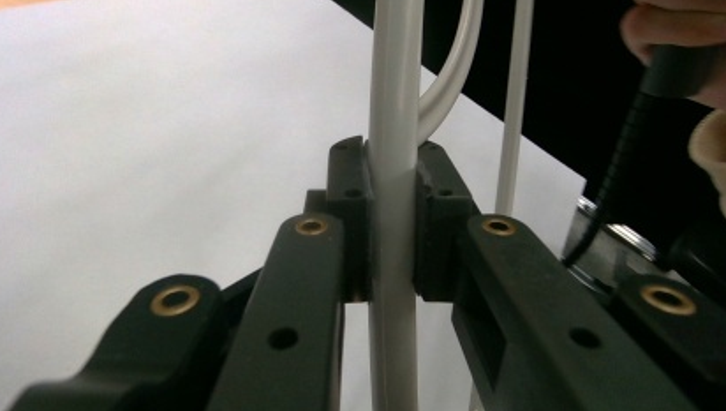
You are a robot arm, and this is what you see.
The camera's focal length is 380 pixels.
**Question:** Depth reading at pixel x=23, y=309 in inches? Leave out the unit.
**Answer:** 7.9

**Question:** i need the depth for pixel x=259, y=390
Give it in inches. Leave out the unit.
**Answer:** 1.8

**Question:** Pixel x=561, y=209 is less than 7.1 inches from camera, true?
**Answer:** no

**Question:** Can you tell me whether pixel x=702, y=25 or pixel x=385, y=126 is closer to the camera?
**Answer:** pixel x=385, y=126

